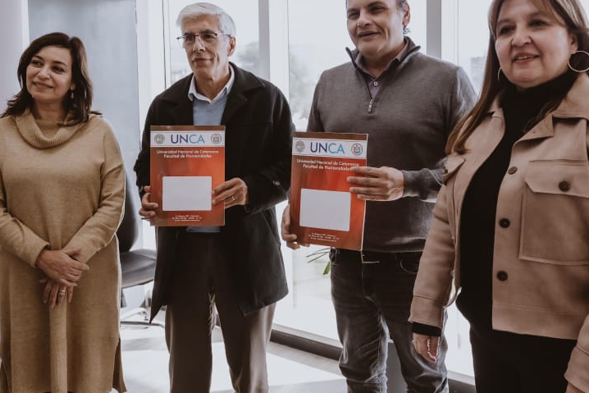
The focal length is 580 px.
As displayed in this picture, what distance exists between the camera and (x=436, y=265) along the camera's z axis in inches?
58.8

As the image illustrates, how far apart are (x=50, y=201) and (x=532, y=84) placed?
1.47 meters

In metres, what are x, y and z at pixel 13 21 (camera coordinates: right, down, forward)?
(-1.16, -0.73, 2.42)

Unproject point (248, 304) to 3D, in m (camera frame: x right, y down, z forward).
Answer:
(-0.16, 0.38, 2.06)

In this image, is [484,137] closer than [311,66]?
Yes

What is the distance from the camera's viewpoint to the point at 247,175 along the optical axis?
207cm

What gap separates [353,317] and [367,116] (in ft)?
2.29

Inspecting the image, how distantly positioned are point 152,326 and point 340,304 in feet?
7.65

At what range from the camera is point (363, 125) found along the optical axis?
1897 mm

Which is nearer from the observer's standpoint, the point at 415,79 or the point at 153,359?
the point at 415,79

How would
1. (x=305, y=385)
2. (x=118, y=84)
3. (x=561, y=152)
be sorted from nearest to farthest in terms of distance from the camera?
1. (x=561, y=152)
2. (x=305, y=385)
3. (x=118, y=84)

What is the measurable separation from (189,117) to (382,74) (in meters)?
0.70

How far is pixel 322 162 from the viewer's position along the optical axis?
1783 mm

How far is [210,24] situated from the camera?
6.50ft

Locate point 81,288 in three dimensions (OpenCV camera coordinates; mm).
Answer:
(-697, 299, 1956)

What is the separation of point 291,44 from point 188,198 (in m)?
1.92

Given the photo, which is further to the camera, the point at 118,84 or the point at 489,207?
the point at 118,84

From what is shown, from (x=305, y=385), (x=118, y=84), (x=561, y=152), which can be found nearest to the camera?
(x=561, y=152)

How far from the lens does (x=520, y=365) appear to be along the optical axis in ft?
4.17

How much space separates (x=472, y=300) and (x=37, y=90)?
1.47 meters

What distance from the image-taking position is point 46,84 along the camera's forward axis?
74.2 inches

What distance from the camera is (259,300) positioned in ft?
6.81

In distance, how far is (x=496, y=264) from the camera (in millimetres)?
1246
